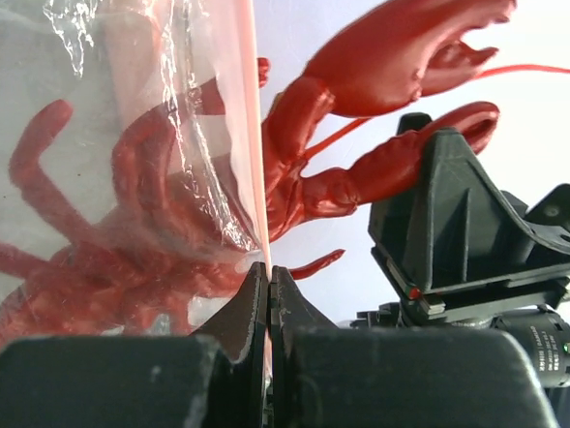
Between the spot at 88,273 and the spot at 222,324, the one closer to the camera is the spot at 222,324.
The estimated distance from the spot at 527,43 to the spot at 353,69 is 72 centimeters.
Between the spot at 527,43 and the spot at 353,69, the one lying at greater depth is the spot at 527,43.
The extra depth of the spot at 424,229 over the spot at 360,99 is 3 centimeters.
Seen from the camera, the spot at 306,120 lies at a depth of 15 centimeters.
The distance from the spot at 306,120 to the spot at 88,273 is 12 centimeters.
